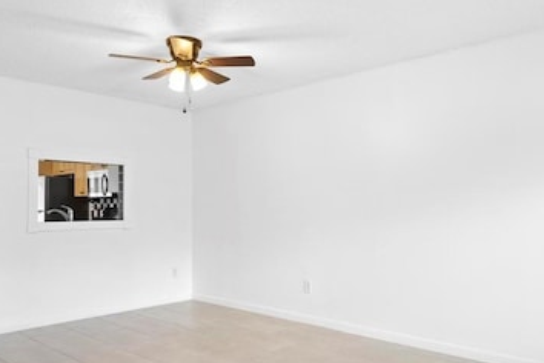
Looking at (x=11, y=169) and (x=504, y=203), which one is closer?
(x=504, y=203)

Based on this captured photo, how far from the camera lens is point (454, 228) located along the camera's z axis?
408 cm

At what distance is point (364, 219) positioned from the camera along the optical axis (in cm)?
470

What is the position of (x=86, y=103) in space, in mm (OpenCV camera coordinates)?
(-2030, -835, 5571)

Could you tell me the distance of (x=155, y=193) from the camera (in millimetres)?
6139

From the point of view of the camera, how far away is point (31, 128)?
5.11 meters

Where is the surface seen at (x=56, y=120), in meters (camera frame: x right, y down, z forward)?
(-2.26, -0.62, 5.31)

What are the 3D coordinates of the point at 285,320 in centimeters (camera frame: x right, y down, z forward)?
(14, 151, 525)

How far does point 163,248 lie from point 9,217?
72.5 inches

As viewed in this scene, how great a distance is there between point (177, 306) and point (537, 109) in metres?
4.36

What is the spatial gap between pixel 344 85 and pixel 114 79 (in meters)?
2.26

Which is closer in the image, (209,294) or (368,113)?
(368,113)

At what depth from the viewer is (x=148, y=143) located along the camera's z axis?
240 inches

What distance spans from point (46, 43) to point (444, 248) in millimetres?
3578

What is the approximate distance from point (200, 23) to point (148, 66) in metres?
1.26

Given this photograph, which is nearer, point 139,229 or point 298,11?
point 298,11

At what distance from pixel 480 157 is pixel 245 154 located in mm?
2732

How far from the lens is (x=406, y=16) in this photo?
3.44m

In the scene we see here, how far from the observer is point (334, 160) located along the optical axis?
4982mm

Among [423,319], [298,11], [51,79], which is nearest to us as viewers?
[298,11]

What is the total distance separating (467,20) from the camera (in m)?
3.50

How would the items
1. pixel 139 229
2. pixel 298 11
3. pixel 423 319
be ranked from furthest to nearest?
pixel 139 229 → pixel 423 319 → pixel 298 11

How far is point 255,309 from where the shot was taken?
222 inches
